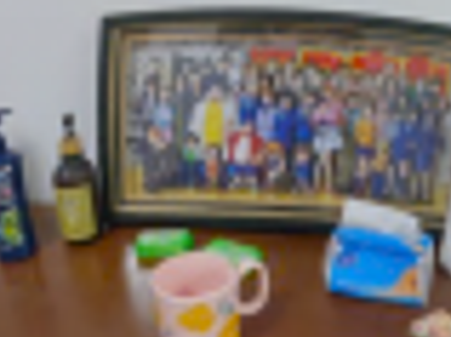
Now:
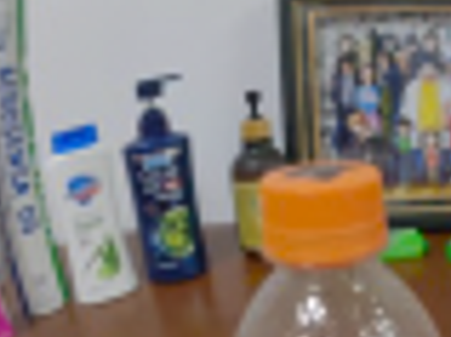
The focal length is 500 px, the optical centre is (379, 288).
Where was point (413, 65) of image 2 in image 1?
[203, 87]
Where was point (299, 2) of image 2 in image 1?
[118, 29]
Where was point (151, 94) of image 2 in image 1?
out of view
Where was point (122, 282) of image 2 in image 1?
out of view
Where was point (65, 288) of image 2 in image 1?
out of view
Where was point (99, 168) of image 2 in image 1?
out of view
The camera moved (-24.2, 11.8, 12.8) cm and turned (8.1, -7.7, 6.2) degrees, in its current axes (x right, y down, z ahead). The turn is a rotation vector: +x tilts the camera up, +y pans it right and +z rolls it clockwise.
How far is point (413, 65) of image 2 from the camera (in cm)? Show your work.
Match in image 1: (203, 87)
Lens distortion: too large to triangulate
Depth ≈ 62.0 cm
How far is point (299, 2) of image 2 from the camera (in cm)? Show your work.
Match in image 1: (118, 29)
Lens distortion: too large to triangulate
Depth ≈ 57.5 cm
